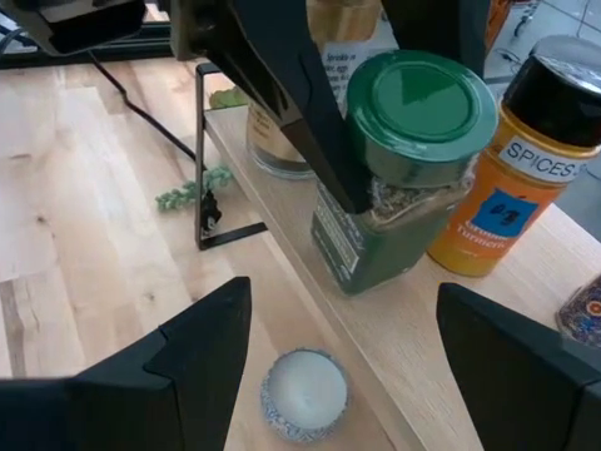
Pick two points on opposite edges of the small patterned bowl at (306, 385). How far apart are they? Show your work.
Physical span ≈ 5.8 cm
Opposite edges: (268, 373), (341, 417)
Apparent span = √((341 - 268)² + (417 - 373)²) = 85 px
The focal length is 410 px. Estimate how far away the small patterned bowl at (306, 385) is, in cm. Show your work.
Distance from the camera = focal length × physical span / apparent span = 410 × 5.8 / 85 = 28.0 cm
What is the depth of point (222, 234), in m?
0.39
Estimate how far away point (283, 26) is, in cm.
10.3
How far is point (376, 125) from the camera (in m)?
0.11
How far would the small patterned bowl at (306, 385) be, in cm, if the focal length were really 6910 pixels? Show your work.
Distance from the camera = focal length × physical span / apparent span = 6910 × 5.8 / 85 = 471.5 cm
